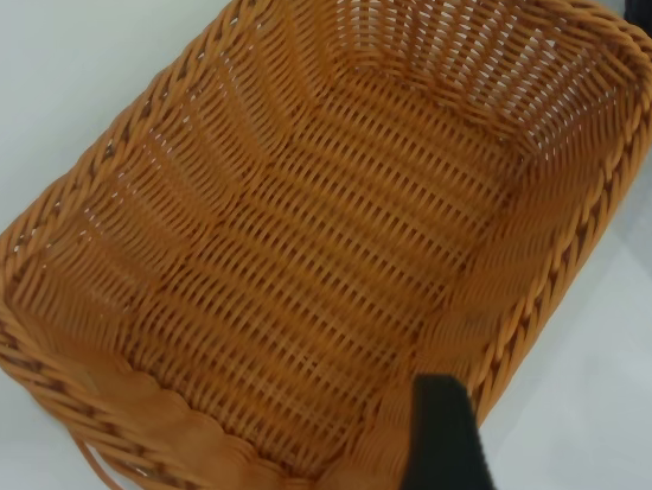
### Depth estimate for the brown basket at pixel (x=325, y=247), please. Report lengths in centimetres.
43.8 cm

### Let me check the distance from the spot at (x=146, y=231) to the brown basket at pixel (x=325, y=247). Report lengths in centimetres.
10.5 cm

### How far away from the viewer does the spot at (x=32, y=131) sit (centimetres)?
48.8 cm

### Q: distance between the spot at (x=101, y=345) and the spot at (x=66, y=2) (centimetres)?
27.2 cm

### Report the depth value at the spot at (x=66, y=2). Report lengths in centimetres.
53.5 cm

### Work out how far the spot at (x=101, y=345) is from the camera's viewpoint. Report lengths in centimetres.
40.7 cm

### Is distance camera to the spot at (x=128, y=310) smaller than 93 cm? Write 1 for yes and 0 for no.
1

### What is the distance between the spot at (x=337, y=333) and the spot at (x=32, y=131), measured point to point (centimetres)?
24.9 cm

